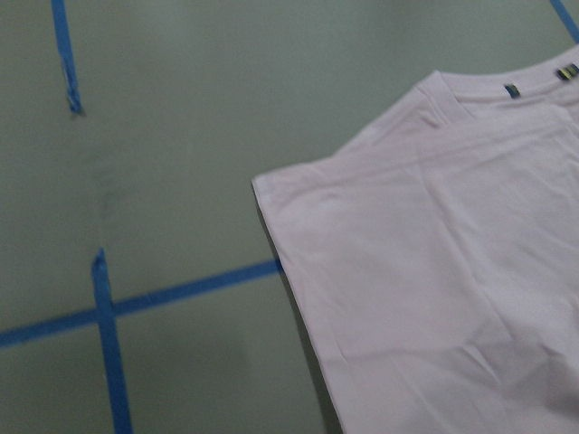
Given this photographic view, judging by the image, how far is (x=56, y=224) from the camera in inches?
10.18

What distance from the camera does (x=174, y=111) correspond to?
0.945ft

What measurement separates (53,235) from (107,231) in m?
0.031

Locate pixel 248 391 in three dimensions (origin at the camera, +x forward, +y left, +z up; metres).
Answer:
(0.244, 0.024, -0.099)

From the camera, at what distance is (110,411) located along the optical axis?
23.3 cm

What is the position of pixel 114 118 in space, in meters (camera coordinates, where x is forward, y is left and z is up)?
(0.283, 0.118, 0.068)

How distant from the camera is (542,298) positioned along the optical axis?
272 millimetres

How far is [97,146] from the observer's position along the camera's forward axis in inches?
10.87

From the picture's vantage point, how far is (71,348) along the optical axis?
24.0 centimetres

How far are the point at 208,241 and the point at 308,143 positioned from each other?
0.313 ft

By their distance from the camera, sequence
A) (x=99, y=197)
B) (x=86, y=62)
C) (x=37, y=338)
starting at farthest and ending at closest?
(x=86, y=62)
(x=99, y=197)
(x=37, y=338)

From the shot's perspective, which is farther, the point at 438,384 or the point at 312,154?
the point at 312,154

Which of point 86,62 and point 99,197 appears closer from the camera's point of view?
point 99,197

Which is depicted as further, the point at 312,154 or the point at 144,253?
the point at 312,154

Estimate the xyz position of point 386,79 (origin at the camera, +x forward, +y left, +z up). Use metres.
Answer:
(0.312, -0.072, 0.104)

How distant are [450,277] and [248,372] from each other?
13.9cm

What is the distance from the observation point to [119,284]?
25.3cm

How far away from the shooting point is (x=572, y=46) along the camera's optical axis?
13.36 inches

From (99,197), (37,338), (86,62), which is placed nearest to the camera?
(37,338)

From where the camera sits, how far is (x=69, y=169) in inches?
10.61

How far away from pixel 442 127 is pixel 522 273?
4.48 inches

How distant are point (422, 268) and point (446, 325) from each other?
0.038 metres

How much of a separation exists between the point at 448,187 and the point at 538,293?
0.089 metres
